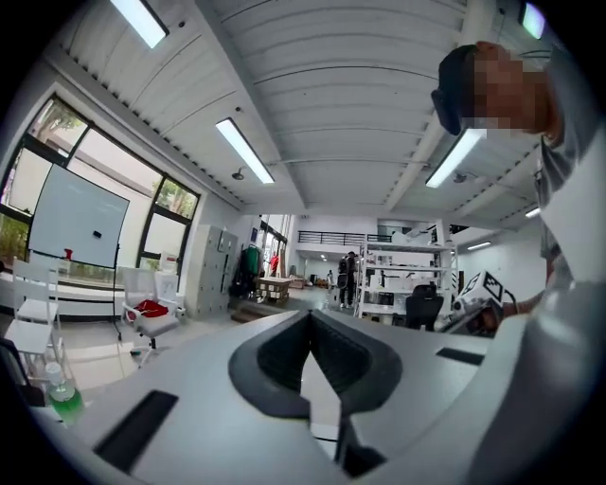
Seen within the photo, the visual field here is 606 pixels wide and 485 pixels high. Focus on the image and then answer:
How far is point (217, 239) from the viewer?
2.632 meters

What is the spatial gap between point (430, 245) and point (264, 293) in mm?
3904

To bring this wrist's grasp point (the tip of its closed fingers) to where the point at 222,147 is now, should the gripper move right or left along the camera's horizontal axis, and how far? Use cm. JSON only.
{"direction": "left", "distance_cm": 130.2}

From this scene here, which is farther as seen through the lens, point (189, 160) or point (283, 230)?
point (283, 230)

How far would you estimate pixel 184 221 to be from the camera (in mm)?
2449

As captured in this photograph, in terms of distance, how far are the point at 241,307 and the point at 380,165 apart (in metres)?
3.944

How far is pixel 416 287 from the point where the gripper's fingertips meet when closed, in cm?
204.5

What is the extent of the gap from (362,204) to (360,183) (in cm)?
80.1

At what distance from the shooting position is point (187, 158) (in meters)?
1.967

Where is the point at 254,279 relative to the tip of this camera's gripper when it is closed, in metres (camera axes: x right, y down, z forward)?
(-1.434, 1.013, 3.706)

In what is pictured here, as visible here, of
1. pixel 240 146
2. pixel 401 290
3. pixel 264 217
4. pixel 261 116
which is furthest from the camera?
pixel 264 217

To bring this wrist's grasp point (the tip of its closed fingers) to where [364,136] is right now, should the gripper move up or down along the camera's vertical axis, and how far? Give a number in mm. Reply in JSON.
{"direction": "up", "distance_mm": 1366}

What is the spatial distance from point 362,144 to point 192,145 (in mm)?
2587

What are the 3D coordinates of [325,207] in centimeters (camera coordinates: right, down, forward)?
(48.3, -81.7, 333.1)

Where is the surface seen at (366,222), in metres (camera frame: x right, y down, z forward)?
(2.364, -0.763, 5.173)

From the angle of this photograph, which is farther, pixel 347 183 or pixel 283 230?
pixel 283 230

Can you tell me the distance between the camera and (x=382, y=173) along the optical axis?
2.084m

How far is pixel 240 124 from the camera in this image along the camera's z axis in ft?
4.660

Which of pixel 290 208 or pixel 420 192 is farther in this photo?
pixel 290 208

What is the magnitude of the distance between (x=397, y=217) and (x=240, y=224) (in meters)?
4.125

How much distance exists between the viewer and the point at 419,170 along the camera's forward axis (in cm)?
152.8

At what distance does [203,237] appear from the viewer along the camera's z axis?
2423mm

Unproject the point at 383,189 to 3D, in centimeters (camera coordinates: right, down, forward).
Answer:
(154.4, -102.2, 249.6)

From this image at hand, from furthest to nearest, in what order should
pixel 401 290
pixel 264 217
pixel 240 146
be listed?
pixel 264 217 > pixel 401 290 > pixel 240 146

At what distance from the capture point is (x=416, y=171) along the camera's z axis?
158.5cm

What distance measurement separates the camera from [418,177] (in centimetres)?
193.8

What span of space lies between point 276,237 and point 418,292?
171.35 inches
